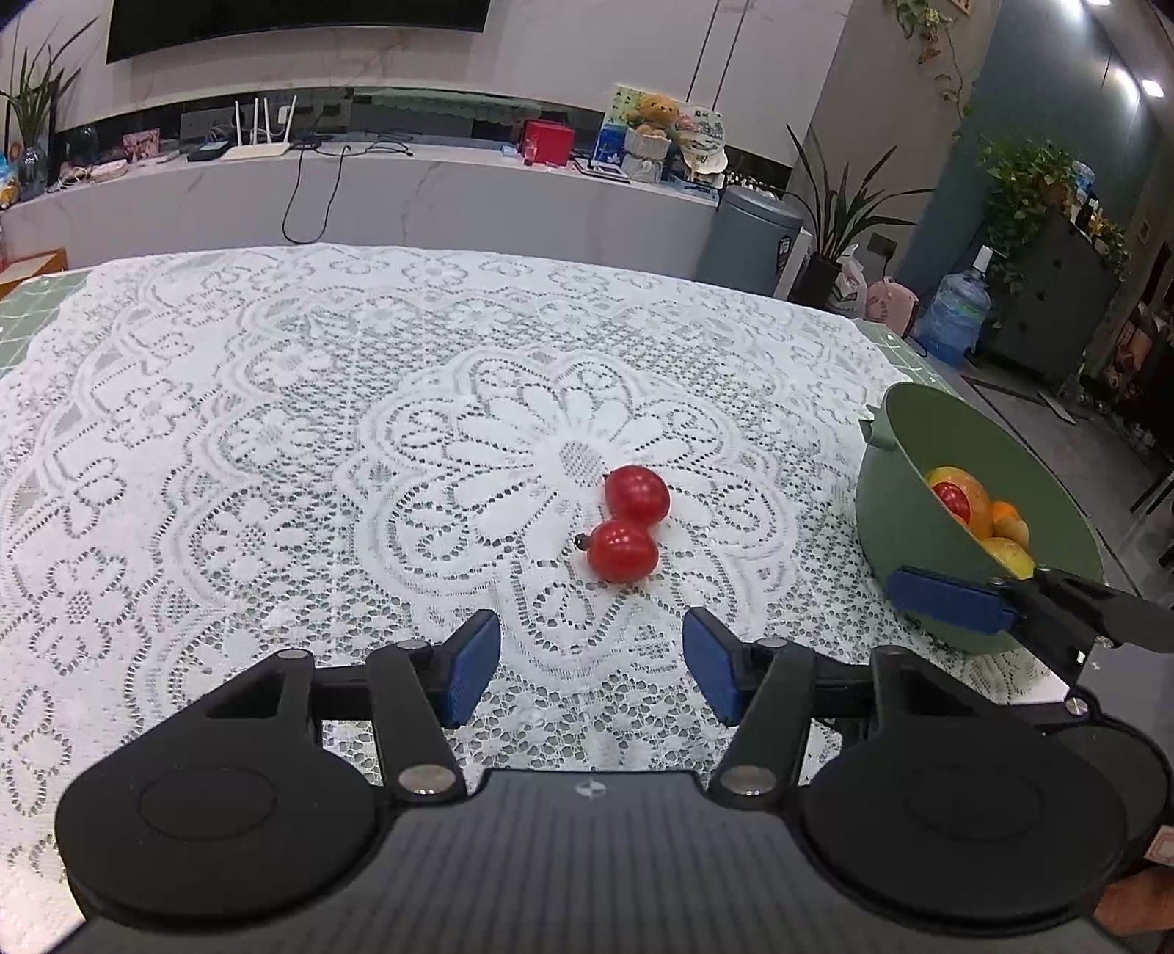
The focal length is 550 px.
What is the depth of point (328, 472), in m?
0.253
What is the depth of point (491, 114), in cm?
141.0
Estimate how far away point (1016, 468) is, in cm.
32.0
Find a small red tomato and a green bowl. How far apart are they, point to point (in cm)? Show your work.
Small red tomato: pixel (621, 551), depth ≈ 23.5 cm
Green bowl: pixel (919, 428), depth ≈ 33.6 cm
Gap in the image plane ≈ 23.0 cm
Depth gap = 33.6 - 23.5 = 10.1 cm
Distance = sqrt(gap in the image plane^2 + depth gap^2) = sqrt(23.0^2 + 10.1^2) = 25.1 cm
